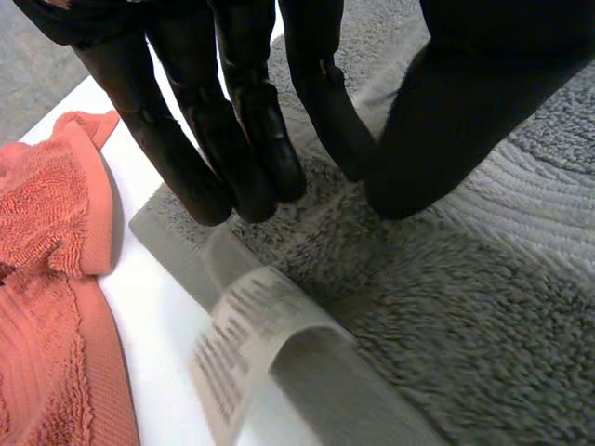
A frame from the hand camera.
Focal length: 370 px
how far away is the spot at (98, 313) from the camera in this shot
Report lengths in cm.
About 19cm.
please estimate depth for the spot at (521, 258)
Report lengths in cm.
About 11cm.
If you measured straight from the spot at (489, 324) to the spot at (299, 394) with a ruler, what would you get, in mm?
About 66mm.
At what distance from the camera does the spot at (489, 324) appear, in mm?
About 107mm.
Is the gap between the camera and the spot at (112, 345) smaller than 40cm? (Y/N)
Y.
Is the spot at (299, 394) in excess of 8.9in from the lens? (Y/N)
N.
